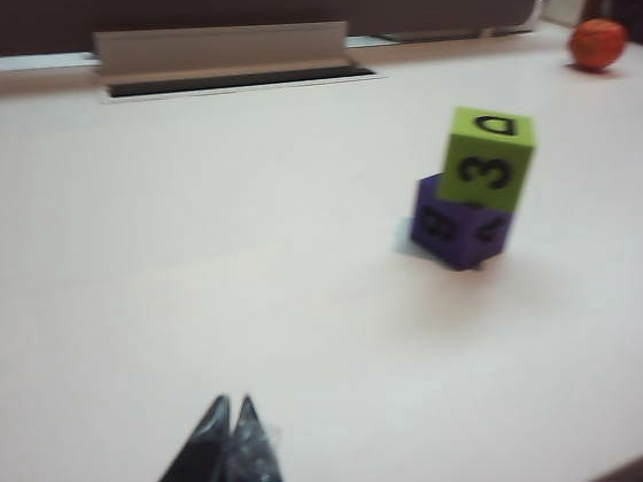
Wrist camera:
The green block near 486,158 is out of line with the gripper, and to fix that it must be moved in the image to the left.
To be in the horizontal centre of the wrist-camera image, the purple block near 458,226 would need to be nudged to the left.
